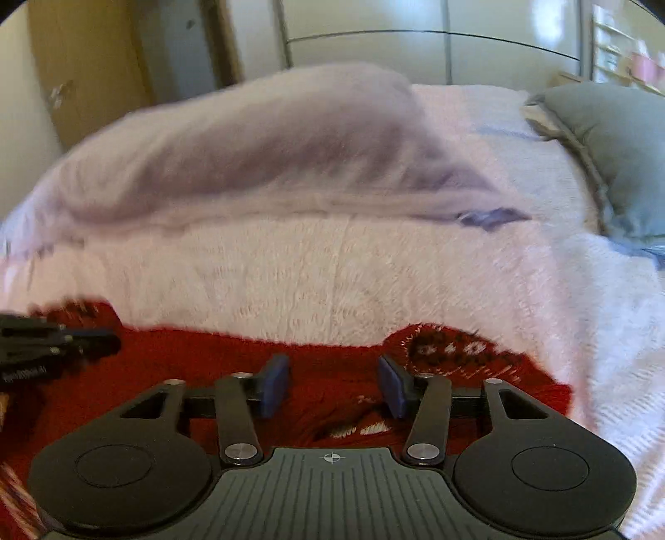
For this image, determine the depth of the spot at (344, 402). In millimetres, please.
Around 129 mm
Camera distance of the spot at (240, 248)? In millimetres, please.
Around 259 mm
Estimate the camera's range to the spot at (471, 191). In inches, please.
Around 9.4 in
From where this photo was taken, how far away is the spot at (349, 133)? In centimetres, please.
Around 25.7 cm
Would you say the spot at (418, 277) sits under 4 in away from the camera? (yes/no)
No
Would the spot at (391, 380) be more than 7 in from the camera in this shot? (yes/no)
No
